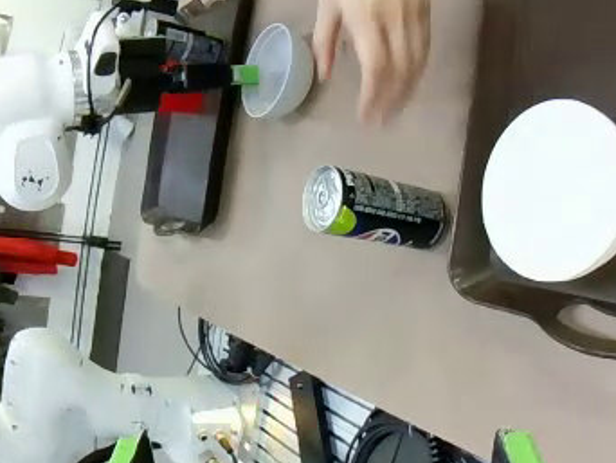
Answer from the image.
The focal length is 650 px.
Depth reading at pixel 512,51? 49.1 centimetres from the camera.
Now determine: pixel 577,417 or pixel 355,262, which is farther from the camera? The more distant is pixel 355,262.
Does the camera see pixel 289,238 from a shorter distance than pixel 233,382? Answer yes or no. yes
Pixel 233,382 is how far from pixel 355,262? 50.8 centimetres
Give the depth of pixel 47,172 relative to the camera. Estimated at 65.3 centimetres.
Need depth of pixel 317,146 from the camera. It's roughly 71.8 centimetres from the lens.
